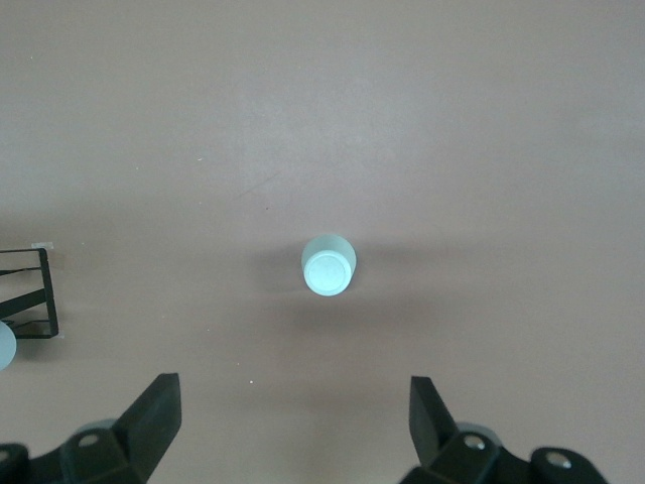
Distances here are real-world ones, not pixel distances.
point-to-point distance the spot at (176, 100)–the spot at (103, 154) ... 12.8 cm
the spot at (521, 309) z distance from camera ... 54.8 cm
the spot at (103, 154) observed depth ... 53.1 cm
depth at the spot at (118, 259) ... 55.1 cm
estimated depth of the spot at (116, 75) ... 51.5 cm
